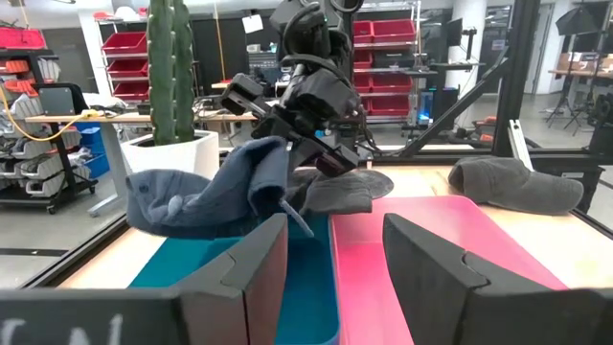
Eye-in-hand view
i need the depth for the surface at 140,15
Answer:
4.15 metres
please estimate depth for the surface at 373,77
Answer:
3.91 metres
Could you estimate how far the surface at 355,127 is from the camera?
Answer:
0.76 metres
